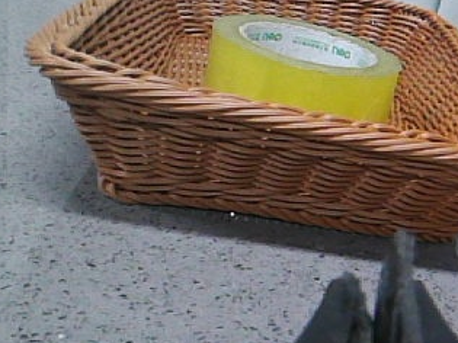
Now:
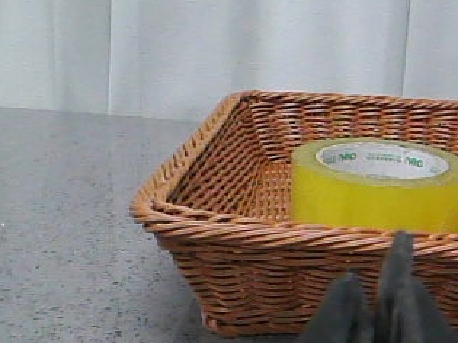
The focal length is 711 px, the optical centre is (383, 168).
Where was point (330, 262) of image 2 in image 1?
[245, 136]
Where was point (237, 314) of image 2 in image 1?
[138, 180]
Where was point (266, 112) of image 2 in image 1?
out of view
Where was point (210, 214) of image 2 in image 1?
[116, 67]
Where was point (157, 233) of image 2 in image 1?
[55, 79]
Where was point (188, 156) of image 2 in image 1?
[96, 6]
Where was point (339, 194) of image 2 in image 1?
[260, 71]
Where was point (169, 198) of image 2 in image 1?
[71, 45]
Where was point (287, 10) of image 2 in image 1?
out of view
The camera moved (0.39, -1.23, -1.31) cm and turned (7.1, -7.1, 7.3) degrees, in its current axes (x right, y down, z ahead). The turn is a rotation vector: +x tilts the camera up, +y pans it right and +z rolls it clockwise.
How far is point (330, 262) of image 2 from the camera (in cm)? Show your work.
In image 1: (245, 136)
Lens distortion: small
Without the rotation = (245, 136) rotated by (-7.1, 7.1, -7.3) degrees = (337, 236)
Parallax in y = 236 − 262 = -26 px
Pixels from centre = 236 − 168 = 68 px
Depth = (focal length × move down − pixels from centre × move ahead) ÷ parallax = (711 × (-1.23) − 68 × (-1.31)) ÷ (-26) = (-874.53 − (-89.08)) ÷ (-26) = -785.45 ÷ (-26) = 30.2 cm
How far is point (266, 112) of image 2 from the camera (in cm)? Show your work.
In image 1: out of view, so can't triangulate
Estimated depth ≈ 61.4 cm
